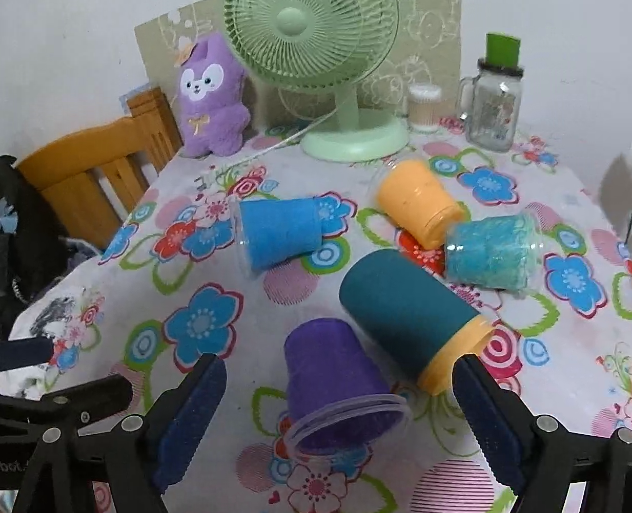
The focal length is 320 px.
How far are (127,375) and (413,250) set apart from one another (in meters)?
0.308

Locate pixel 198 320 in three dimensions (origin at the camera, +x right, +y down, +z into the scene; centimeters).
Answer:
(-11.3, 5.9, 28.2)

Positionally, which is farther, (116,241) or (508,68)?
(116,241)

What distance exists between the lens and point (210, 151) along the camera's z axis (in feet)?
1.754

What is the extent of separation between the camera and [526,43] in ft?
1.246

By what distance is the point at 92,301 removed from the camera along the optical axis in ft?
1.062

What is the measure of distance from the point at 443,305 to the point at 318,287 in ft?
0.409

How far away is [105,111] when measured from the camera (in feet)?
1.793

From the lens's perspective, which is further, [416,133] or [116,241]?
[416,133]

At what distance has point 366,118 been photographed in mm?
486

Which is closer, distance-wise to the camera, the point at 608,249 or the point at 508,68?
the point at 608,249

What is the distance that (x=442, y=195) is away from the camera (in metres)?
0.273

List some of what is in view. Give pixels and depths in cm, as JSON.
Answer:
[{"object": "orange cup", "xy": [415, 200], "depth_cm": 27.7}, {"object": "purple cup", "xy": [335, 382], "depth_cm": 15.7}, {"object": "floral tablecloth", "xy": [218, 433], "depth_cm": 20.4}, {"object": "green fan", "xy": [312, 34], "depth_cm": 27.5}, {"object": "blue cup", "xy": [279, 231], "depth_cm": 27.6}, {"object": "cotton-swab tub", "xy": [424, 106], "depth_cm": 44.6}]

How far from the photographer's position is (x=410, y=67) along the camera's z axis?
1.541 ft

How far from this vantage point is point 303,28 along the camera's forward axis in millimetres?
271

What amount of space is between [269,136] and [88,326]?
0.426 meters

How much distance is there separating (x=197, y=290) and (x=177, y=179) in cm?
27.2

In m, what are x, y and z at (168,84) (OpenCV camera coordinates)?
(-0.300, -0.345, 0.515)
